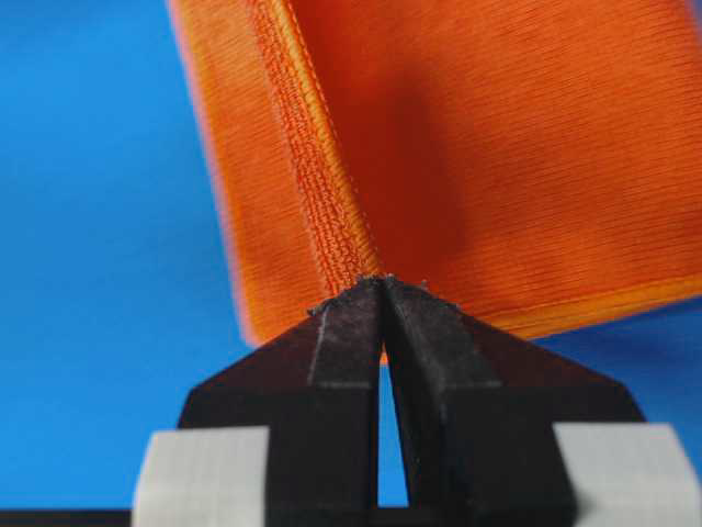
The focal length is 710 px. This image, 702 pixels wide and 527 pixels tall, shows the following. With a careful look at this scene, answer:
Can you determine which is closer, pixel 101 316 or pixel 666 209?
pixel 666 209

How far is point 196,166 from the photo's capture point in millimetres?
236

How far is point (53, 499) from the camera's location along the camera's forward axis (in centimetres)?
26.2

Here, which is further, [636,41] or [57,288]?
[57,288]

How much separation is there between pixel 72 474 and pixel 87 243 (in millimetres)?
84

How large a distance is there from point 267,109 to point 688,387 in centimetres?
14.3

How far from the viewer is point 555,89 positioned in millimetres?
196

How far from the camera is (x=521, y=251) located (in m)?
0.197

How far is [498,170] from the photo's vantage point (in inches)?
7.89

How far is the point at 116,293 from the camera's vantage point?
0.822 feet

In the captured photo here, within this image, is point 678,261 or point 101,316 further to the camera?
point 101,316

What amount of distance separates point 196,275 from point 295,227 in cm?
4.6

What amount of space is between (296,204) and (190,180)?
47 millimetres

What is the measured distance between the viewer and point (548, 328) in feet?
0.634

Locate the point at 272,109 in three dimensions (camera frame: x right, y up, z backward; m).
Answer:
(-0.022, 0.050, -0.216)

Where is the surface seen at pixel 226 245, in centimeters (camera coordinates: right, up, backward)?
(-3.9, 0.9, -23.3)

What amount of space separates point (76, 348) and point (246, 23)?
12.9 cm

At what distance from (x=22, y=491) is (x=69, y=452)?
28 millimetres

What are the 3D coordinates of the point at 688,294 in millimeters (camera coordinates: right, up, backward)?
(87, -5, -181)

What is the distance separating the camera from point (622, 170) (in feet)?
0.621

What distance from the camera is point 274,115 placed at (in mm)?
215
